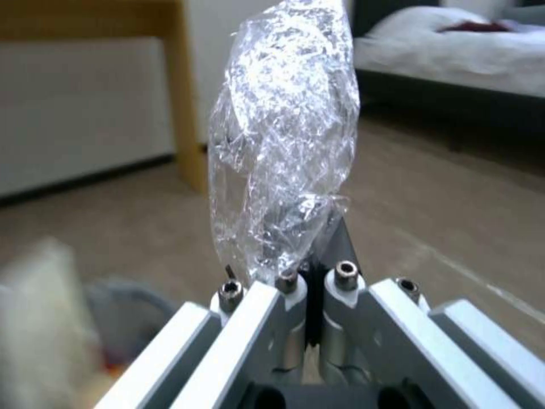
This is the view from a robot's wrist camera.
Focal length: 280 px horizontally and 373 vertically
Input: When you look at this picture and think about how far things are from the camera, which would you say is nearer, the point at (104, 305) or the point at (21, 318)?
Output: The point at (21, 318).
Input: How much further from the camera does the point at (205, 293) appear to be than the point at (27, 343) in mm?
Output: 620 mm.
Input: Estimate the distance between the camera and the point at (51, 280). Use mm.
Output: 296 mm.
Input: Tell me the distance between the camera and the point at (41, 370). Use mm.
Output: 276 mm.
Input: Quick one: depth of the point at (57, 341) in mm?
Output: 287 mm.
Input: Please determine how far apart the point at (104, 305) and the point at (51, 280) are. Use mm.
Output: 63 mm.
